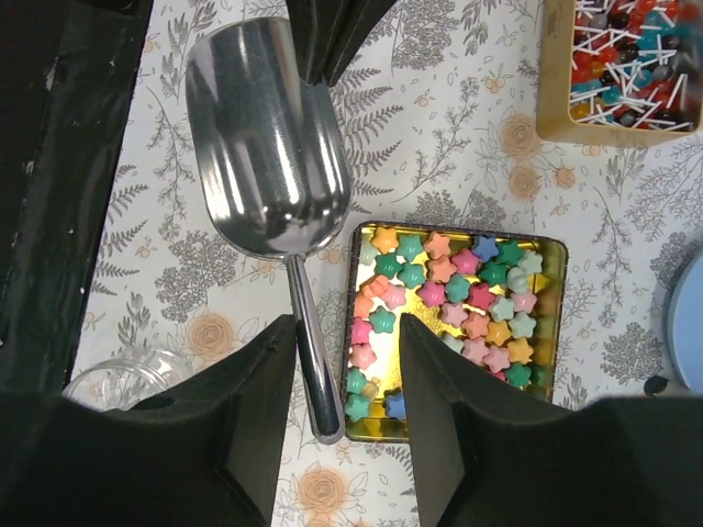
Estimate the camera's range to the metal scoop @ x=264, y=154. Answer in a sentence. The metal scoop @ x=264, y=154 is at a depth of 15.7 cm.
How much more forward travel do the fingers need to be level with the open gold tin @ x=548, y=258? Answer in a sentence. The approach depth from the fingertips to the open gold tin @ x=548, y=258 is about 15.9 cm.
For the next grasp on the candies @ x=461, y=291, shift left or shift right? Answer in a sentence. To grasp the candies @ x=461, y=291, the jaws have to slide right.
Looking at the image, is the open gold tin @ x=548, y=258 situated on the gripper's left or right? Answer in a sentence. The lateral correction needed for the open gold tin @ x=548, y=258 is to the right.
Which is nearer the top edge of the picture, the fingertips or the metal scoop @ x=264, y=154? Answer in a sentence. The metal scoop @ x=264, y=154 is closer to the top edge than the fingertips.
